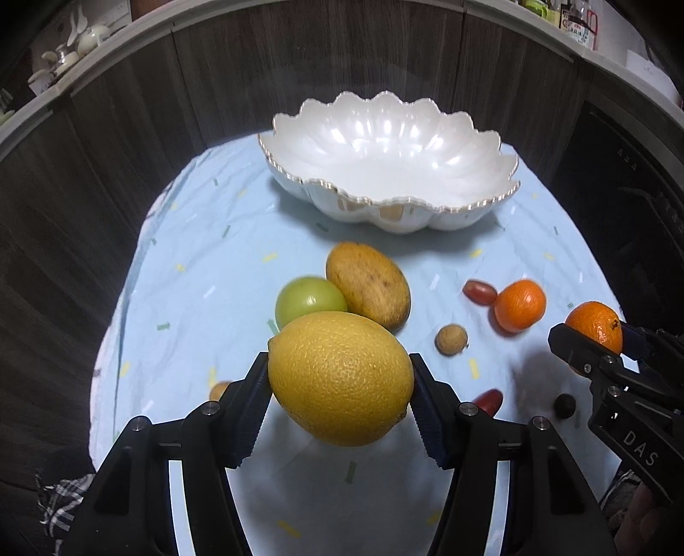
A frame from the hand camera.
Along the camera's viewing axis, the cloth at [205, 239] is 23.9 cm out.
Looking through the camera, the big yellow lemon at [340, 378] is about 8.5 cm away.
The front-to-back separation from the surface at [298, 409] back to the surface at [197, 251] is 14.2 cm.
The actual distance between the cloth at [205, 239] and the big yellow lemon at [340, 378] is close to 22.1 cm.
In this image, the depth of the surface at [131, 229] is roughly 65.4 cm.
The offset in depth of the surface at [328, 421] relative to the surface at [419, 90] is -34.3 cm.
